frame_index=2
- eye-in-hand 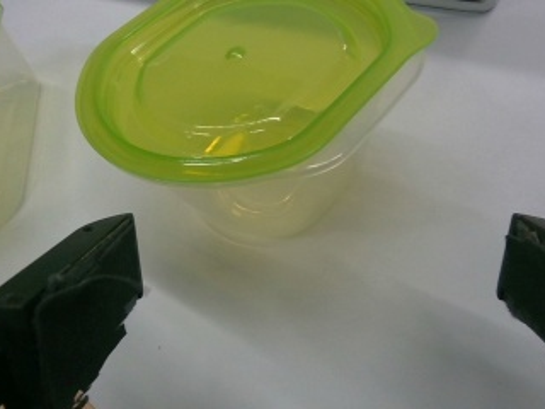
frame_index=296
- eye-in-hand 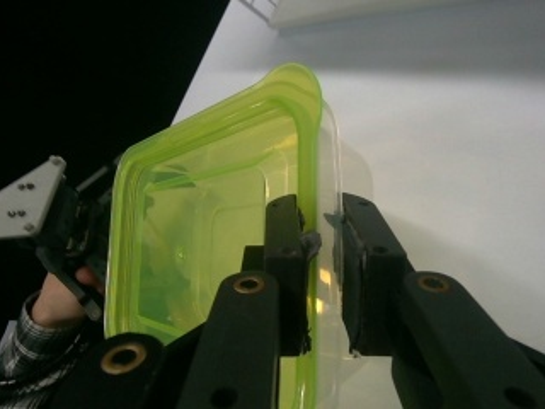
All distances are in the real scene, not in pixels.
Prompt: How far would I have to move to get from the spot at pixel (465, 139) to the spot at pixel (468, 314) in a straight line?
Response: 12.9 centimetres

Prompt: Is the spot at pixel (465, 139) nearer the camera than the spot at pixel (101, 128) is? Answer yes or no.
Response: Yes

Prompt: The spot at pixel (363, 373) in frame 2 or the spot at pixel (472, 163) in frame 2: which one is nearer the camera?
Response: The spot at pixel (363, 373) in frame 2

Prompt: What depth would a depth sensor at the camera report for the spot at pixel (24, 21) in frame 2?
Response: 31.6 centimetres

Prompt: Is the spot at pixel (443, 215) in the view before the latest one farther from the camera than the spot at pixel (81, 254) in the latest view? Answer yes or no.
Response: No

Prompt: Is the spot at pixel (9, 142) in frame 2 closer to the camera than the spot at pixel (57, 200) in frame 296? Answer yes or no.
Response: Yes

